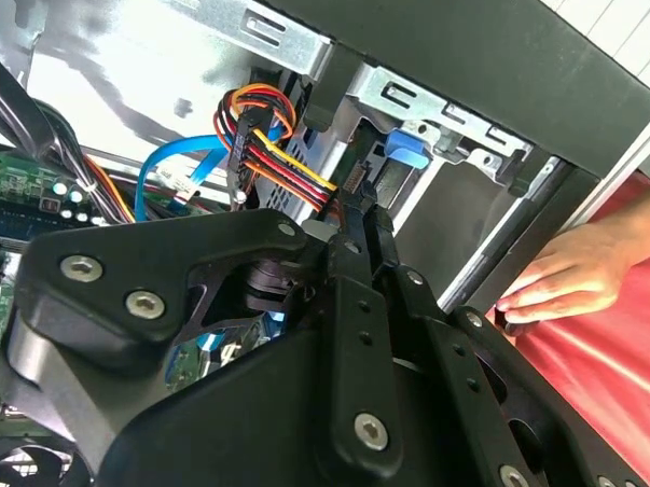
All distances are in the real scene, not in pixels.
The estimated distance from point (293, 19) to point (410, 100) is five centimetres.
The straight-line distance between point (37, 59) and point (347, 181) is twenty-one centimetres.
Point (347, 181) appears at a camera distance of eighteen centimetres.
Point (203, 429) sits six centimetres from the camera.
